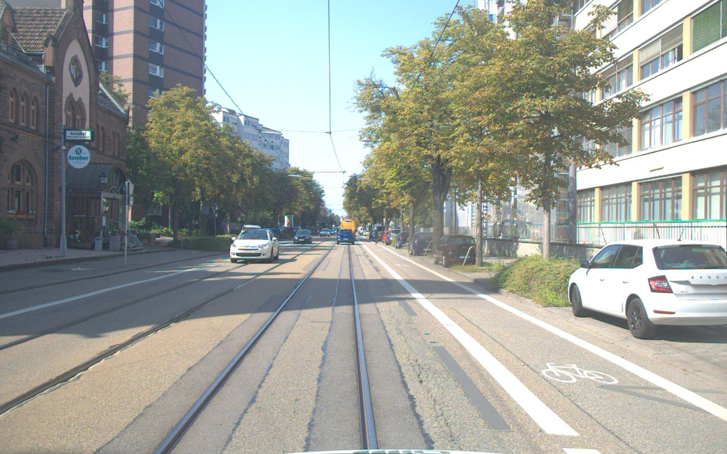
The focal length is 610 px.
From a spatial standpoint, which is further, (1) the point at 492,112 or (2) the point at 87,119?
(2) the point at 87,119

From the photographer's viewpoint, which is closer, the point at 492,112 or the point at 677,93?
the point at 492,112

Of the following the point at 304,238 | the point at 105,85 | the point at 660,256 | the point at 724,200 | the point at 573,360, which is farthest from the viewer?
the point at 304,238

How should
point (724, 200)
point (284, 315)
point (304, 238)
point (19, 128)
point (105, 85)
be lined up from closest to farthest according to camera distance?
point (284, 315)
point (19, 128)
point (724, 200)
point (105, 85)
point (304, 238)

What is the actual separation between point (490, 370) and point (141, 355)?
410 cm

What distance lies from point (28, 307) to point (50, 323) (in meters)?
2.65

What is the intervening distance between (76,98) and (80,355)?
28.9 m

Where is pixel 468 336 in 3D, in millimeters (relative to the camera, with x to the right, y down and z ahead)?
(1445, 1579, 8925)

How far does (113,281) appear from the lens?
18710 millimetres

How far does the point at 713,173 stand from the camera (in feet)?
103

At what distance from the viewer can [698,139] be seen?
104ft

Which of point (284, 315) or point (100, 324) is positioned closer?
point (100, 324)

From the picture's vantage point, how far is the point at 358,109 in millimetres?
32715

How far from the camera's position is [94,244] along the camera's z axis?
30947mm

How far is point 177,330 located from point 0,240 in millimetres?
21189

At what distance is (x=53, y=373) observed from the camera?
6434 mm

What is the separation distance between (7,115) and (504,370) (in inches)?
1064

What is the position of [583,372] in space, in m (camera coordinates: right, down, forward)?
(2.31, 1.53, 6.59)

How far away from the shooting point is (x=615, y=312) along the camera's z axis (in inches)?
406

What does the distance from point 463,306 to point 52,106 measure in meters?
25.8

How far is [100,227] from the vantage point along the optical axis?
1443 inches

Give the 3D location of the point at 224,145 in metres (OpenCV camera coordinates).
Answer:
(-9.80, -5.01, 41.32)

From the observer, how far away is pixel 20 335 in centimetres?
868
